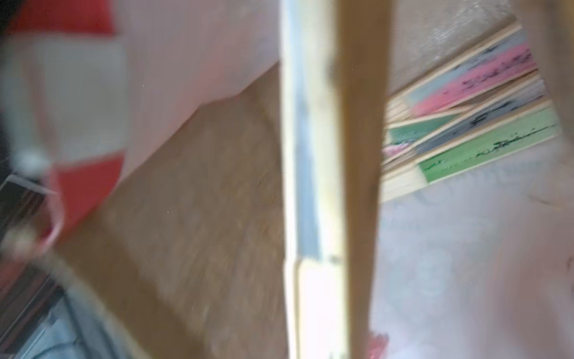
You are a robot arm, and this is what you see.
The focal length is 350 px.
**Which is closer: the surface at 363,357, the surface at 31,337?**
The surface at 363,357

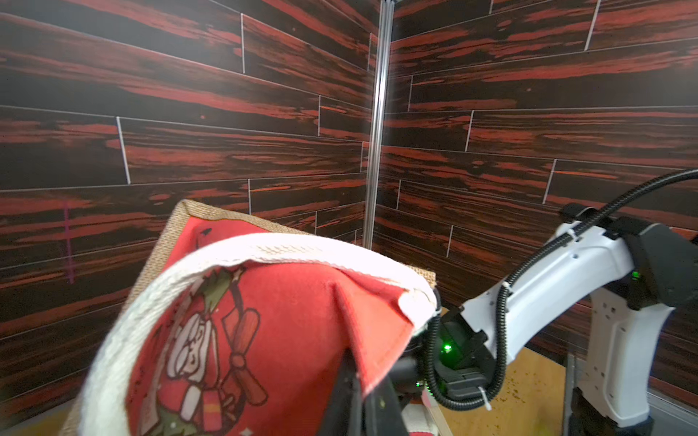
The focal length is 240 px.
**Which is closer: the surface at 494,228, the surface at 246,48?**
The surface at 246,48

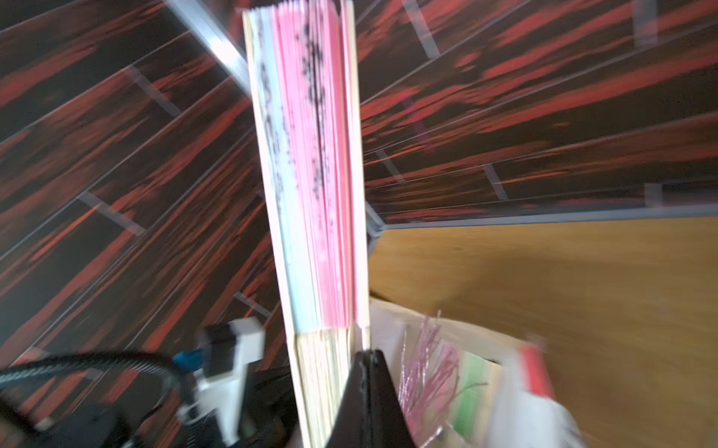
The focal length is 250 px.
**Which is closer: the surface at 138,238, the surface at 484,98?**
The surface at 484,98

